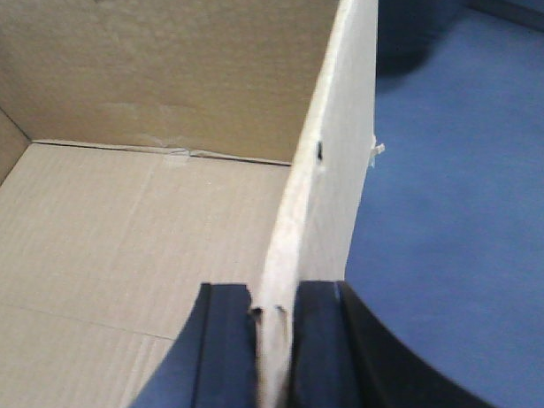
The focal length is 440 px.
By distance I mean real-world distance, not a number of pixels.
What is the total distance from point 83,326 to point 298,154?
0.823 feet

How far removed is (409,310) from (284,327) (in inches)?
17.47

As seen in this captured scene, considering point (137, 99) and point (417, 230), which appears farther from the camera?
point (417, 230)

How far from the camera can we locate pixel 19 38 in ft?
1.01

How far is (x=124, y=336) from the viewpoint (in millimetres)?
299

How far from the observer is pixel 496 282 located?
537 millimetres

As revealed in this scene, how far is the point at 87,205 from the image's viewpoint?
361 mm

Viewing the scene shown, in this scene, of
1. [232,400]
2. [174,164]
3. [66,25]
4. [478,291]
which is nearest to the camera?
[232,400]

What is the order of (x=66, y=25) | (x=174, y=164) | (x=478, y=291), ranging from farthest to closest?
(x=478, y=291) > (x=174, y=164) > (x=66, y=25)

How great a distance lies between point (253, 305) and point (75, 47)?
0.27m

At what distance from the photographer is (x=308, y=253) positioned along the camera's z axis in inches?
4.74

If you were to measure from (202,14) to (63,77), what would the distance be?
0.466 ft

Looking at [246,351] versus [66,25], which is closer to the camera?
[246,351]

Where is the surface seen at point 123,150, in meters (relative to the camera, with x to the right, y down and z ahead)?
(-0.132, -0.048, 0.387)

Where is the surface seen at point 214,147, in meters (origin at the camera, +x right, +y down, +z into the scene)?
(-0.047, -0.047, 0.358)

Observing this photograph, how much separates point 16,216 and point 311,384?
1.195ft

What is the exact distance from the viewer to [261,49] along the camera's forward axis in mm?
261

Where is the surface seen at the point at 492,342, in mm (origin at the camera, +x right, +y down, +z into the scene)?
(239, 150, 486)

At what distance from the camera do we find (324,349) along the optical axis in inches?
3.37

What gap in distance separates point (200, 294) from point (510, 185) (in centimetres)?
62.5

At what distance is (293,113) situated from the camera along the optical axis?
0.31 m

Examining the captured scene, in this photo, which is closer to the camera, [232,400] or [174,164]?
[232,400]

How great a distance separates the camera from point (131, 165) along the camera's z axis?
1.236 feet
